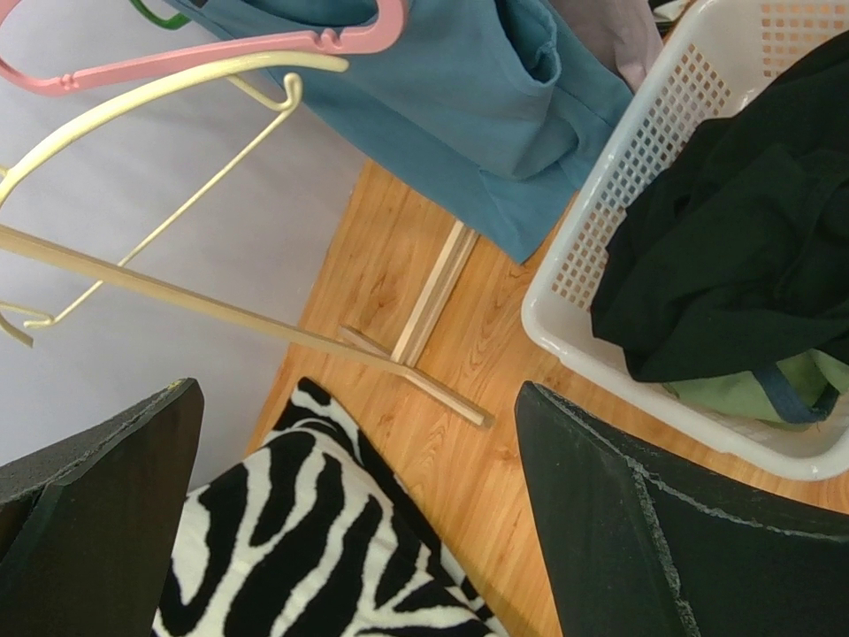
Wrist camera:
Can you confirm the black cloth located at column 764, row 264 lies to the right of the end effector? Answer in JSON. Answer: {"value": true}
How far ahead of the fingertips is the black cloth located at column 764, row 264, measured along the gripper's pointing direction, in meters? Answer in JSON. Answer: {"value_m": 0.193}
